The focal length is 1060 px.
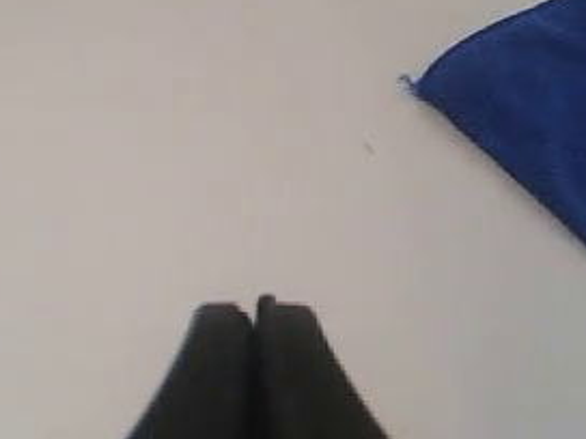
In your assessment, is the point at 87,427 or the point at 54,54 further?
the point at 54,54

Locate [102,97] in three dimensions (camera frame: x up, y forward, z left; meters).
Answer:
(0.051, 0.438, 0.080)

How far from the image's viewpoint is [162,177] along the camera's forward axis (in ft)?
1.34

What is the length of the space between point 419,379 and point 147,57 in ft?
0.62

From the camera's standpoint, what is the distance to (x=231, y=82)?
44.3cm

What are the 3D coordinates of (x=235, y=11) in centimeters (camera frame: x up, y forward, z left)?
(9.4, 47.3, 2.6)

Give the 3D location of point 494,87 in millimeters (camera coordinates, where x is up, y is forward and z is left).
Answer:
(55, 438, -83)

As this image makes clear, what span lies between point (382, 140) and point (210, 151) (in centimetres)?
6.9

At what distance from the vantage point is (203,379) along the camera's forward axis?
0.321 ft

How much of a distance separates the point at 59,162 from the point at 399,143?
0.14 metres

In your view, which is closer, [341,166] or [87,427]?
[87,427]

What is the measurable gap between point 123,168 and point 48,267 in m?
0.05

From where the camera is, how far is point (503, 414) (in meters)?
0.35

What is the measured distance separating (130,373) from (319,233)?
0.09m

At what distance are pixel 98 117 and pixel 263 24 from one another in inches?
3.51

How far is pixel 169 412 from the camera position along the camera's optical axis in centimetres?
9.3

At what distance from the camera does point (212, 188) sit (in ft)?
1.33

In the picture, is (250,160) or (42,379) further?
(250,160)

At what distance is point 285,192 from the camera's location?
40.5cm

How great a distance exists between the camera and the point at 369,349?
1.189ft

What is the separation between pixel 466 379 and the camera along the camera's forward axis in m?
0.36
